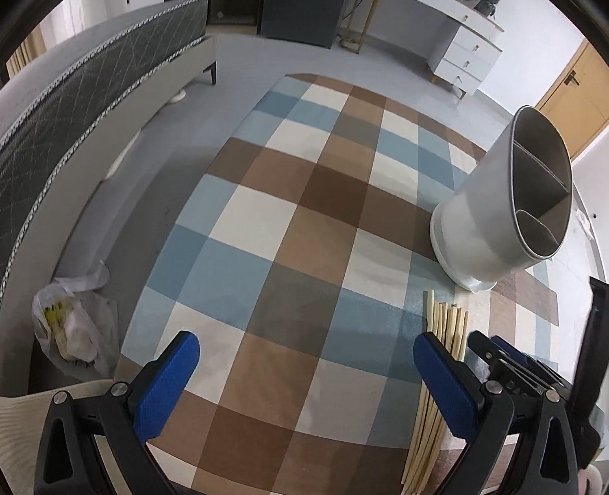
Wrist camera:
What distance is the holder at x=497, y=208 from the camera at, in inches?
6.0 in
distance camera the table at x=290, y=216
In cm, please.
23.5 cm
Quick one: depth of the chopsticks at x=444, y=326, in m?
0.209 m
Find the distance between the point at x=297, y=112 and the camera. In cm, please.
30.8 cm
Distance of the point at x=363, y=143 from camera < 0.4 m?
yes
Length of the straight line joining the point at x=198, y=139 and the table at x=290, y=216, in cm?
66.5 cm
